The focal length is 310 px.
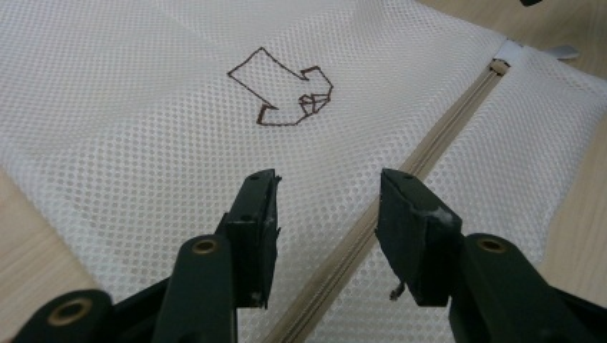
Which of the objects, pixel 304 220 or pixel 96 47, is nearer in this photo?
pixel 304 220

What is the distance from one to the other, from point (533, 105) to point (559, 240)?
4.00 inches

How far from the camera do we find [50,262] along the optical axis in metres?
0.141

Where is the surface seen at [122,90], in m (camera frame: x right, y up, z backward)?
(-0.116, 0.052, -0.198)

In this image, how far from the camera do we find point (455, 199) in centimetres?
16.9

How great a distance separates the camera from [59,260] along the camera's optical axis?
0.141 meters

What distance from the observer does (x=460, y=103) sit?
210 millimetres

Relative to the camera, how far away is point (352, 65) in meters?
0.225

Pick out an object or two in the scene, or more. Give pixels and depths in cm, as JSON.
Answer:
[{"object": "beige zipper", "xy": [430, 150], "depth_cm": 18.7}]

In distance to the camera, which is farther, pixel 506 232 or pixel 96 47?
pixel 96 47

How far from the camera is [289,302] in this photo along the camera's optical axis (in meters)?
0.137

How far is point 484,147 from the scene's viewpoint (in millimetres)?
191

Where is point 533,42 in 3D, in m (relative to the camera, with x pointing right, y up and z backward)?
(0.189, 0.107, -0.254)

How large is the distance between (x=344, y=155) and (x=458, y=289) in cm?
12.0

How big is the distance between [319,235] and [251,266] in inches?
3.31

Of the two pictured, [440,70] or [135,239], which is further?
[440,70]

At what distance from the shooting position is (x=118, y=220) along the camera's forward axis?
15.2 centimetres

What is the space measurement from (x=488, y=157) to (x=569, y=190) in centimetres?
4.6
